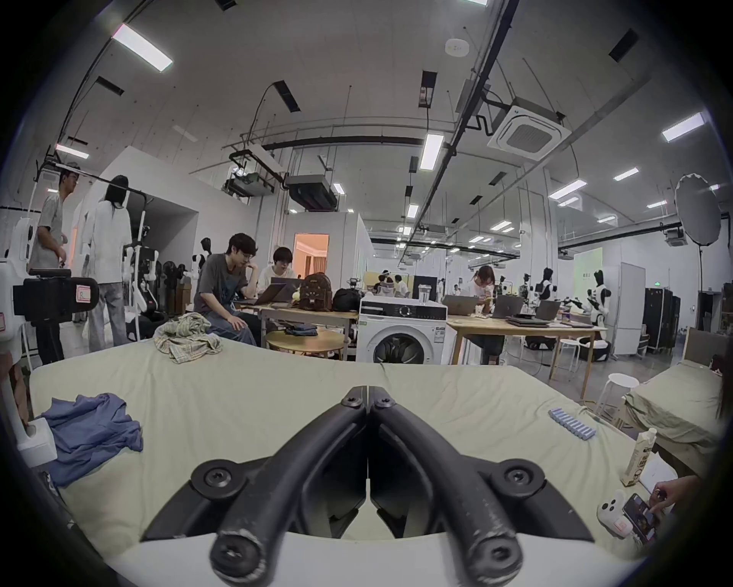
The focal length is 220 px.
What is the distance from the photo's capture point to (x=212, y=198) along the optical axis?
4.154 metres

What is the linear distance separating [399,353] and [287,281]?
108.1 centimetres

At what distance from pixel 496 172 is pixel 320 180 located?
590.2cm

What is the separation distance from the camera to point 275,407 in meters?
0.537

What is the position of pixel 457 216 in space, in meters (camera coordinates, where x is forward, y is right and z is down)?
(8.448, 3.898, -3.299)

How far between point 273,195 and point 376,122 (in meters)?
3.627

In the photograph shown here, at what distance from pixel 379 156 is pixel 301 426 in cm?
760.0

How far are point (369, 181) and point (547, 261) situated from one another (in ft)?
22.855

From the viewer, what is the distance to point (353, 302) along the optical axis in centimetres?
158.9

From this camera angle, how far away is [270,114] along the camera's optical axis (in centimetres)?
407.9

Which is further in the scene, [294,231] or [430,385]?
[294,231]

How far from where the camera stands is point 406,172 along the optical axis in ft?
23.184

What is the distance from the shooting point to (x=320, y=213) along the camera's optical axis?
6.359m

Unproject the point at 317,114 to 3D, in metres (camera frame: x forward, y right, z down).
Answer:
(4.251, -1.261, -4.607)

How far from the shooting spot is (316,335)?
6.594 feet

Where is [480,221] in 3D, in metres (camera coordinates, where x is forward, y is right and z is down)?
(7.902, 4.728, -2.994)

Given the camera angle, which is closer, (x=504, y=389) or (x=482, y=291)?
(x=504, y=389)

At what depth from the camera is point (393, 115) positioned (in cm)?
417.7

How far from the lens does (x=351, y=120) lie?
4350 mm

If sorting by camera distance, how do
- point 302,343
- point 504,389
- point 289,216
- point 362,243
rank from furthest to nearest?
point 362,243, point 289,216, point 302,343, point 504,389

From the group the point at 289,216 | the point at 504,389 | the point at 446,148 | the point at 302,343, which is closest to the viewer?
the point at 504,389

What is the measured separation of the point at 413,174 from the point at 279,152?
473.4 centimetres

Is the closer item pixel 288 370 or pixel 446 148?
pixel 288 370
